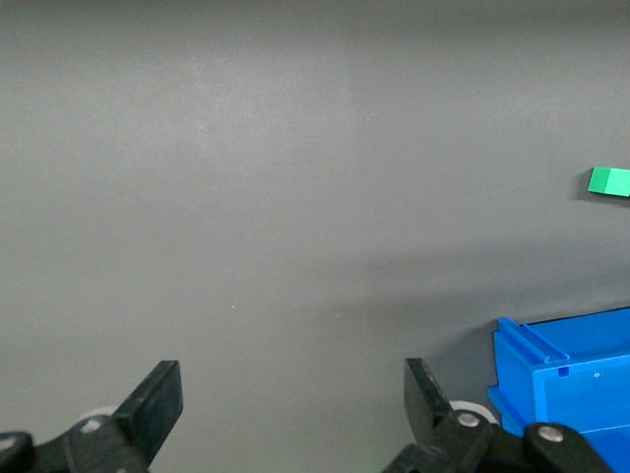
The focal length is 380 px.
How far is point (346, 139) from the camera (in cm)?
53.7
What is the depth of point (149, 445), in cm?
12.4
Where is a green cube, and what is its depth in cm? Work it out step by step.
Pixel: (609, 181)
Edge pixels: (608, 195), (611, 167)
Span in the image = sqrt((611 - 608)^2 + (195 - 167)^2) = 28 px
Real span ≈ 3.8 cm
Depth = focal length * real span / span in the image = 380 * 3.8 / 28 = 51.6 cm
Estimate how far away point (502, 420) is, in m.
0.585
